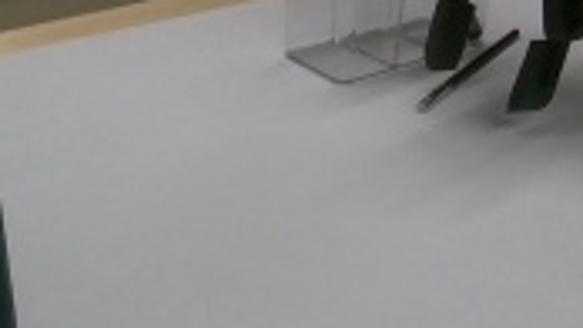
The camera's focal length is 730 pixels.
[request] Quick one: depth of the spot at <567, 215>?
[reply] 31.4 cm
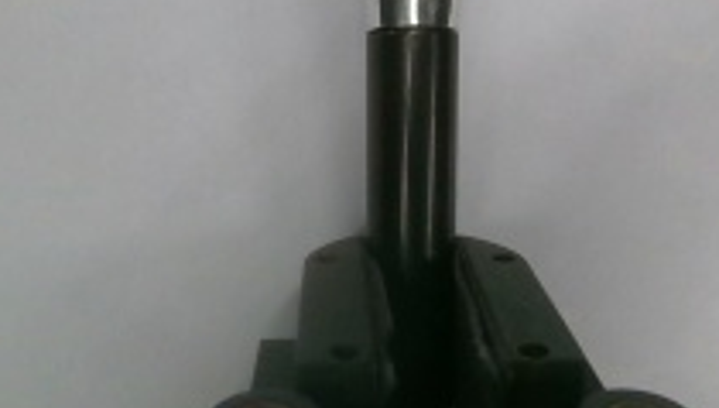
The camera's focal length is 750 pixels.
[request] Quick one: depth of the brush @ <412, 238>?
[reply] 8.7 cm
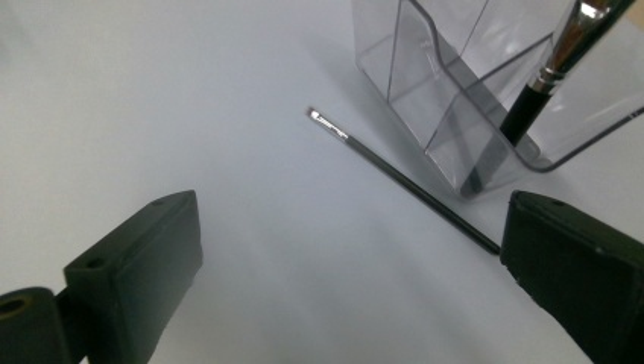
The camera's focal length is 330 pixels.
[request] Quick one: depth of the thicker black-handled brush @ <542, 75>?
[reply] 13.6 cm
